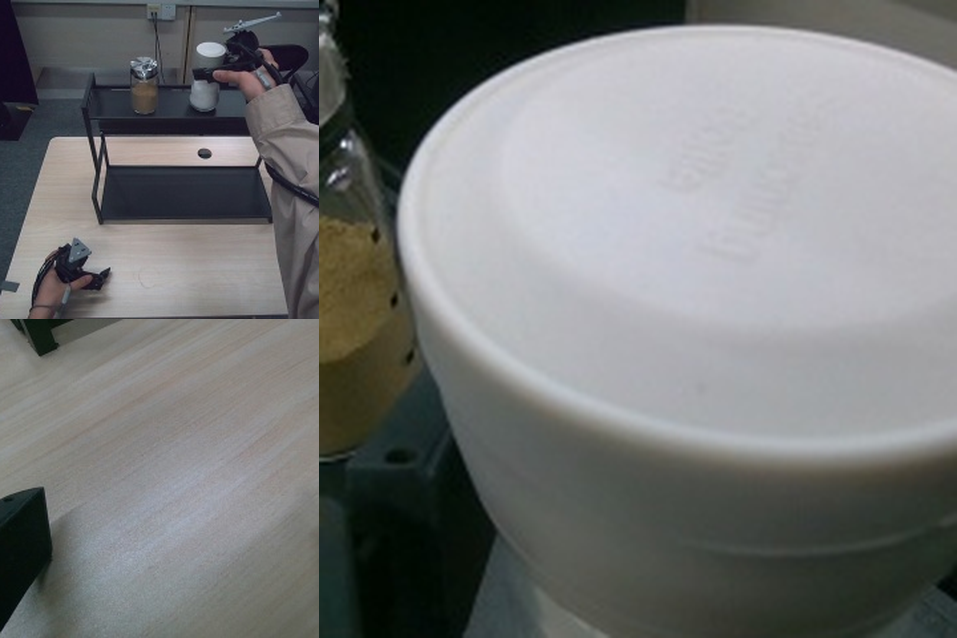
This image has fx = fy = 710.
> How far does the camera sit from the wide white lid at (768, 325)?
5 cm
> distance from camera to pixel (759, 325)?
5 cm
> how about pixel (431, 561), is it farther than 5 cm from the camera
yes
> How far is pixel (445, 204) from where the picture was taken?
6 cm
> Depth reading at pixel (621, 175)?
6 cm
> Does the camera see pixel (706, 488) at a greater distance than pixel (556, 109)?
no
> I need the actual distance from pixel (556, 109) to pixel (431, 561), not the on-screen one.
5 cm
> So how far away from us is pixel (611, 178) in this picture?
6 cm
